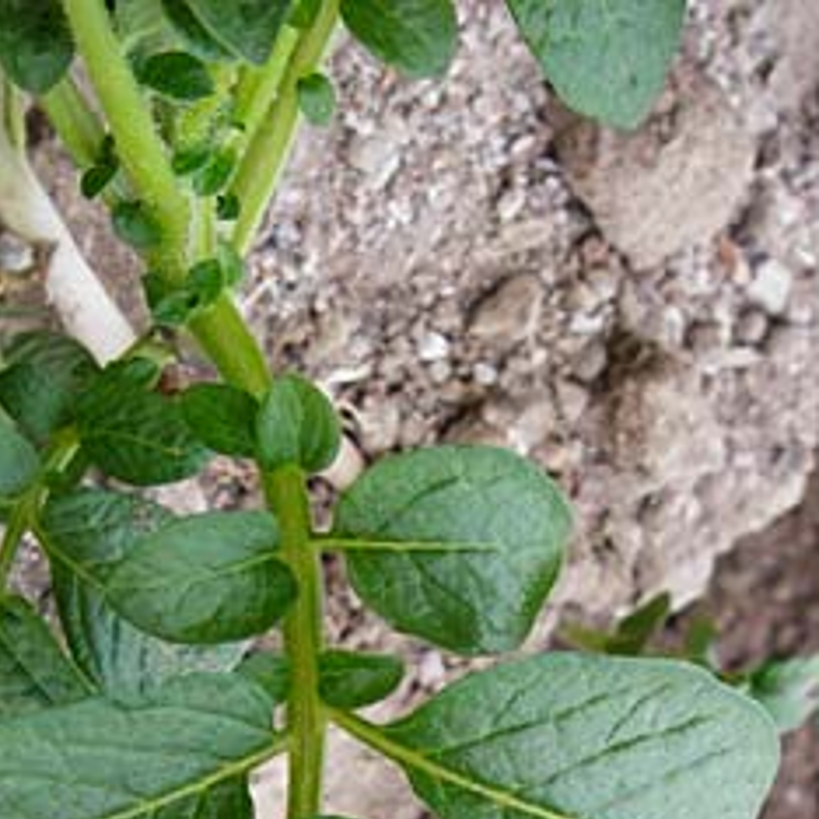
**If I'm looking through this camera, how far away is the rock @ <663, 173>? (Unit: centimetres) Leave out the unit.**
63.4

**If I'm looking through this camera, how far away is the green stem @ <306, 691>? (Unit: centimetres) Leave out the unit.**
49.0

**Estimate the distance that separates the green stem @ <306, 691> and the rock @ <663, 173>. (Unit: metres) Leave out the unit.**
0.175

